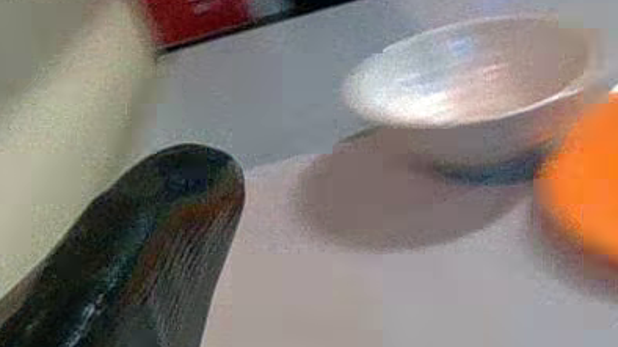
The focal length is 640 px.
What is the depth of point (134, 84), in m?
0.76
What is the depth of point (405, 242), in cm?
35.4
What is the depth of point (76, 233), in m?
0.07
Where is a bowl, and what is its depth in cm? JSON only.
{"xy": [479, 93], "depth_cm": 44.6}
